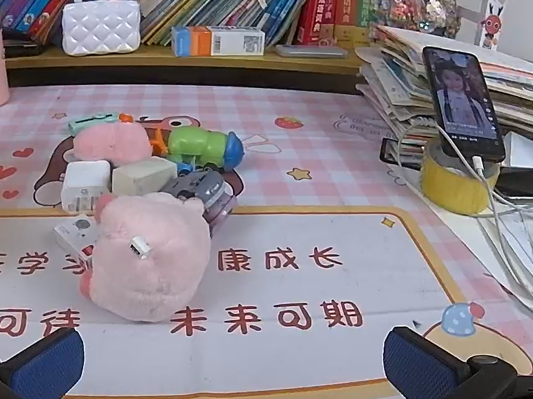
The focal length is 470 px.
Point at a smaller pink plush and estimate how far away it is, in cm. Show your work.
Position in the image: (112, 143)
Opposite edges: (73, 153), (148, 136)
Span in pixels = sqrt((148 - 73)^2 + (153 - 136)^2) = 77 px
True span: about 7.4 cm
Distance = focal length * true span / span in pixels = 470 * 7.4 / 77 = 45.2 cm
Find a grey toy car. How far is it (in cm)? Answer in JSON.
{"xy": [202, 190], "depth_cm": 35.5}
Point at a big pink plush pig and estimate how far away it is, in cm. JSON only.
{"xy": [149, 265], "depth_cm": 26.4}
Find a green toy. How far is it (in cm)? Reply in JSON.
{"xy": [205, 146], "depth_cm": 45.5}
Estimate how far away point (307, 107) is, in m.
0.656
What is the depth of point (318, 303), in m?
0.330
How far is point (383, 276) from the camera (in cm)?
35.8
